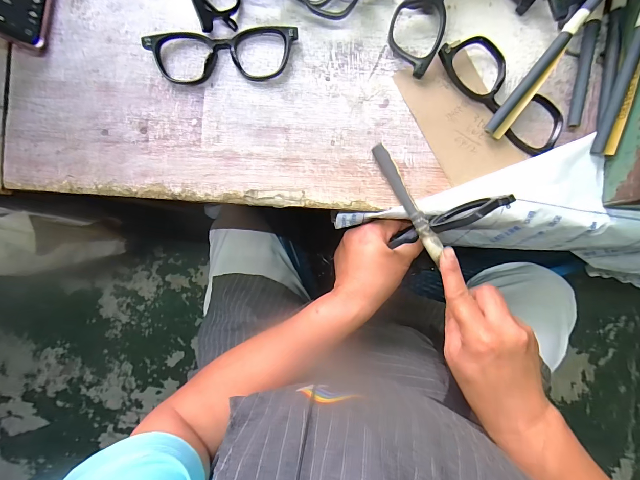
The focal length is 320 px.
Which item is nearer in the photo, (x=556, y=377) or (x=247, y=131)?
(x=247, y=131)

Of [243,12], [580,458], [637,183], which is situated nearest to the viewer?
[580,458]

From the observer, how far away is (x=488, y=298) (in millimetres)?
266

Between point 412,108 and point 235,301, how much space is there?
32.7cm

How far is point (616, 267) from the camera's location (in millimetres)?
469

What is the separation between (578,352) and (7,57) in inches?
56.51

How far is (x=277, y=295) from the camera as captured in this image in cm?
46.2

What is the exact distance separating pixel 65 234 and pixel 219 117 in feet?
1.25

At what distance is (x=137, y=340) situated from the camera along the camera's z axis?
1035 millimetres

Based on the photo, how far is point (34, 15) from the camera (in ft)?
0.97

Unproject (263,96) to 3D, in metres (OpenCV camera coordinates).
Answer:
(-0.054, -0.137, 0.303)

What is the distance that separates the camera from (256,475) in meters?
0.16

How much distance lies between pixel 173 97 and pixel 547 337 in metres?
0.58

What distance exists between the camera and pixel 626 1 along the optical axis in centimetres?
27.8

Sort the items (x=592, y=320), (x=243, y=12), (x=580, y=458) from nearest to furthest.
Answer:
(x=580, y=458), (x=243, y=12), (x=592, y=320)

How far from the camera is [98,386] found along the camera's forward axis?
3.385ft

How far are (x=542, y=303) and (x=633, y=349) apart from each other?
87.6 centimetres

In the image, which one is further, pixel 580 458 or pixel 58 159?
pixel 58 159

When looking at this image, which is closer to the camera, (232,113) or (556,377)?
(232,113)

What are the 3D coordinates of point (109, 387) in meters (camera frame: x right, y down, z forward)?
(-0.686, 0.480, 1.036)

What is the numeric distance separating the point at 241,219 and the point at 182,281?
58.9 centimetres

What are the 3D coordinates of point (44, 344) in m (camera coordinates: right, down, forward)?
(-0.887, 0.337, 1.025)

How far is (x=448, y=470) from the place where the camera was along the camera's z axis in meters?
0.17
